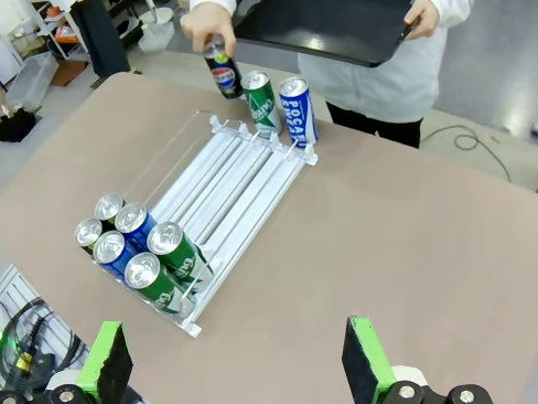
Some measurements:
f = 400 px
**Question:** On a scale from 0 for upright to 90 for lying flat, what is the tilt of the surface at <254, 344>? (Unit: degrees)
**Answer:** 90

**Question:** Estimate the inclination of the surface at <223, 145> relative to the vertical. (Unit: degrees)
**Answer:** 88

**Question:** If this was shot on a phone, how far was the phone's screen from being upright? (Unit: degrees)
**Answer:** 53

